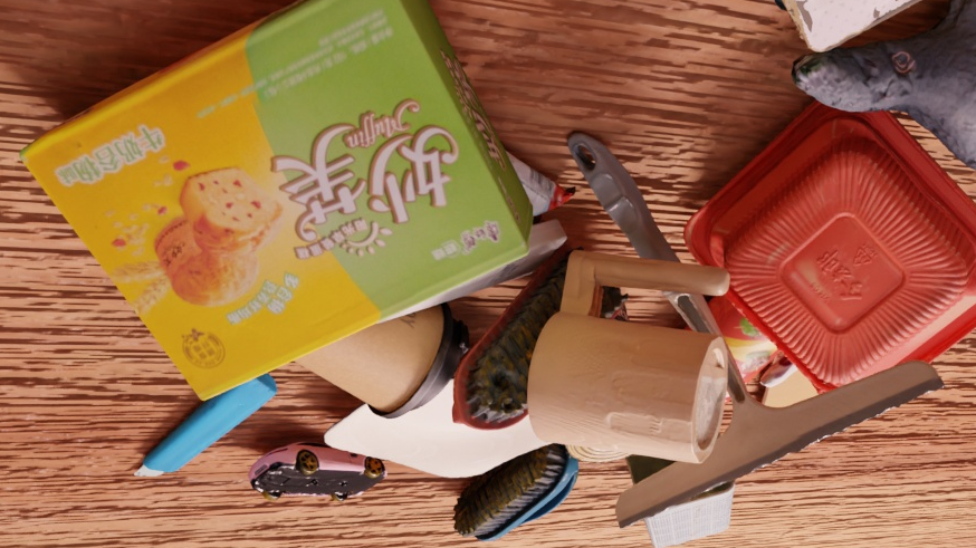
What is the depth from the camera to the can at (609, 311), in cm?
77.0
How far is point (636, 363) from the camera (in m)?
0.59
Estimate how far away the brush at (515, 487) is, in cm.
93.8
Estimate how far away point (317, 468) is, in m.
0.83
